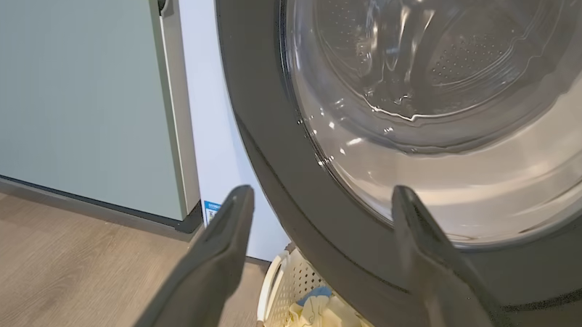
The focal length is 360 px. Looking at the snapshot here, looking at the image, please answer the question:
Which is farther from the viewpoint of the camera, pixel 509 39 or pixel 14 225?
pixel 14 225

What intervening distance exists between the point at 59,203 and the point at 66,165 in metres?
0.230

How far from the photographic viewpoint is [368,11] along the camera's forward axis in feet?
1.240

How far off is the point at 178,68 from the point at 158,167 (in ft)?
0.598

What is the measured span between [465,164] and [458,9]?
197 mm

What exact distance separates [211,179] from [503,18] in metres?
0.449

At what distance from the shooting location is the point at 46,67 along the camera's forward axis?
0.530m

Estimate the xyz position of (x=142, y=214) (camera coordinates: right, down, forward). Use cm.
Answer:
(-28.6, 9.9, 72.4)

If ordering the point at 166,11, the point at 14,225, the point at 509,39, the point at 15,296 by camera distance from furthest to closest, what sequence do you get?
the point at 14,225
the point at 15,296
the point at 166,11
the point at 509,39

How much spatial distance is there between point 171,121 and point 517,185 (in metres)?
0.478

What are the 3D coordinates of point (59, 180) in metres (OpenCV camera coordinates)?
(-0.425, 0.030, 0.691)

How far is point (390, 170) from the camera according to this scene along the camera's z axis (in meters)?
0.483

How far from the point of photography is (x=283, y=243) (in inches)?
24.84

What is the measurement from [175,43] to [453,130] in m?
0.370

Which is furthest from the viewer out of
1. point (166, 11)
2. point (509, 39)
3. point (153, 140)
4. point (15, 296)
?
point (15, 296)

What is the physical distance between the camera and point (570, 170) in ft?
1.297

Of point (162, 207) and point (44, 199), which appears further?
point (44, 199)

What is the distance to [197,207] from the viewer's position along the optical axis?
66.9cm

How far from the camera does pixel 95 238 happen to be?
29.71 inches

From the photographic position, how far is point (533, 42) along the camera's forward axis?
34.1 cm

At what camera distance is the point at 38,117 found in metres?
0.599

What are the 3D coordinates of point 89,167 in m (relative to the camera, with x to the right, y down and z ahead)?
(-0.344, 0.006, 0.640)

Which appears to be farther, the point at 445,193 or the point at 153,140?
the point at 153,140
